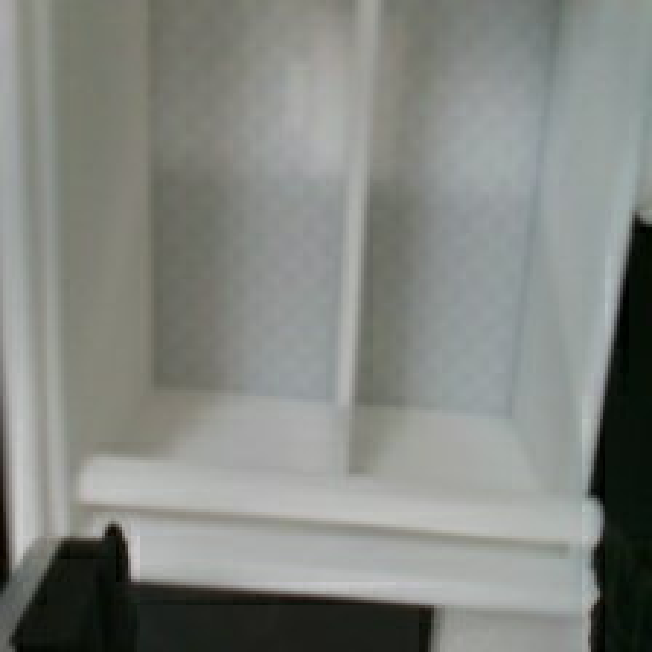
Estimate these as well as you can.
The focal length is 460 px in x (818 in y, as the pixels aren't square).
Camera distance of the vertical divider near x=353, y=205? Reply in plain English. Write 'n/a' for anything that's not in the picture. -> That's 149 millimetres.
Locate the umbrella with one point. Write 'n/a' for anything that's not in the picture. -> n/a
